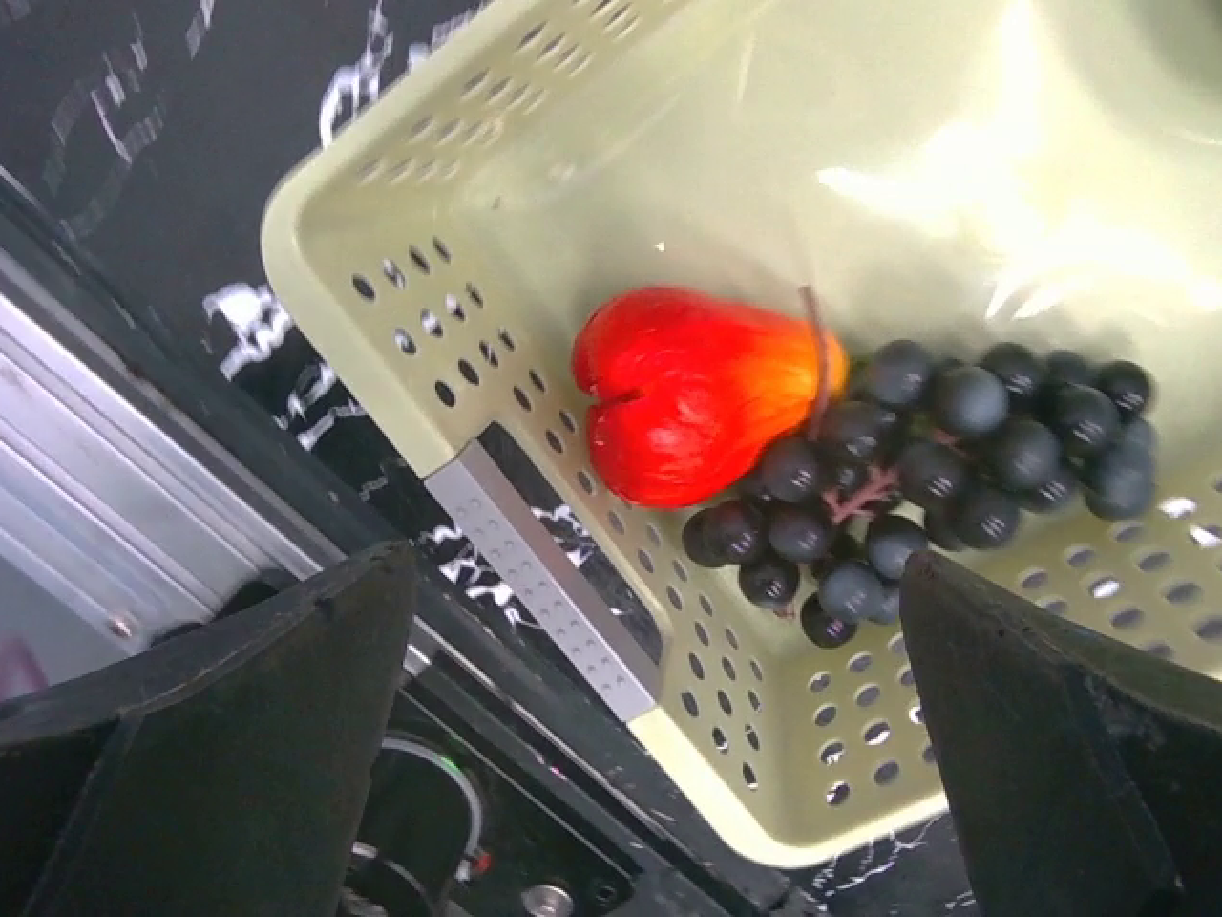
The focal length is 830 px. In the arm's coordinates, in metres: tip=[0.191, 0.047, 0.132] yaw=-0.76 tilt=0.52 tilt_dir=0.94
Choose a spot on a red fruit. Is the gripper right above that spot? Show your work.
Red fruit: pixel (694, 392)
Where the gripper would land: (674, 447)
Gap right in the image ≈ 0.005 m
Gap up in the image ≈ 0.013 m
Image right, in the arm's axes = (cos(yaw), sin(yaw)) = (cos(-0.76), sin(-0.76)) = (0.725, -0.689)
Image up, in the arm's axes = (-sin(yaw), cos(yaw)) = (0.689, 0.725)
Move = gap right × image right + gap up × image up = 0.005 × (0.725, -0.689) + 0.013 × (0.689, 0.725) = (0.013, 0.006) m
Target = tip + move = (0.191, 0.047) + (0.013, 0.006) = (0.204, 0.053) m
Distance to move = √(0.013² + 0.006²) = 0.014 m
Lined up (within 0.02 m)? 0.014 < 0.02, so yes
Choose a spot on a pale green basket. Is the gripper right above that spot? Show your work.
Pale green basket: pixel (1095, 172)
Where the gripper would land: (674, 447)
Gap right in the image ≈ 0.111 m
Gap up in the image ≈ 0.066 m
Image right, in the arm's axes = (cos(yaw), sin(yaw)) = (cos(-0.76), sin(-0.76)) = (0.725, -0.689)
Image up, in the arm's axes = (-sin(yaw), cos(yaw)) = (0.689, 0.725)
Move = gap right × image right + gap up × image up = 0.111 × (0.725, -0.689) + 0.066 × (0.689, 0.725) = (0.126, -0.029) m
Target = tip + move = (0.191, 0.047) + (0.126, -0.029) = (0.317, 0.018) m
Distance to move = √(0.126² + (-0.029)²) = 0.129 m
Lined up (within 0.02 m)? 0.129 ≥ 0.02, so no
